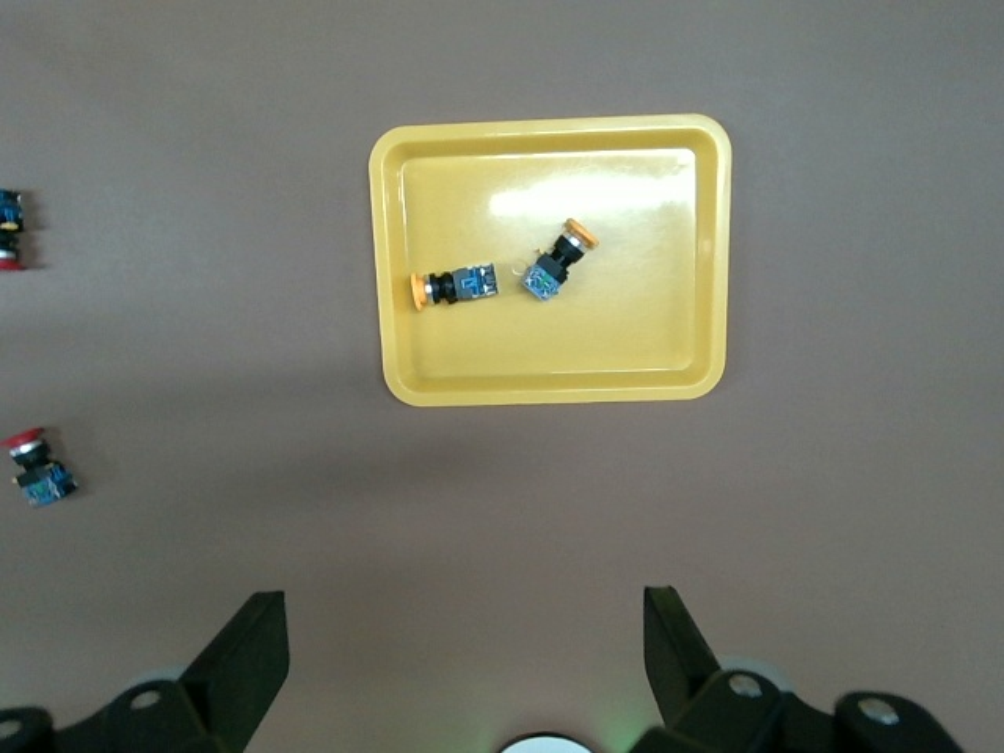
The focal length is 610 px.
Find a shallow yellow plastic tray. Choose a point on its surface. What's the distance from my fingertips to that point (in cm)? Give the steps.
Where the fingertips would meet: pixel (465, 599), depth ≈ 16.4 cm
Shallow yellow plastic tray: pixel (548, 381), depth ≈ 61.0 cm
Forward = object depth - fingertip depth = 61.0 - 16.4 = 44.6 cm
Right of the fingertips ≈ 5.3 cm
Down from the fingertips ≈ -5.7 cm
Distance = √(forward² + right² + down²) = √(44.6² + 5.3² + (-5.7)²) = 45.3 cm
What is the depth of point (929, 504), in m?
0.628
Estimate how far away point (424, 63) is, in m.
0.567
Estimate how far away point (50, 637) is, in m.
0.702
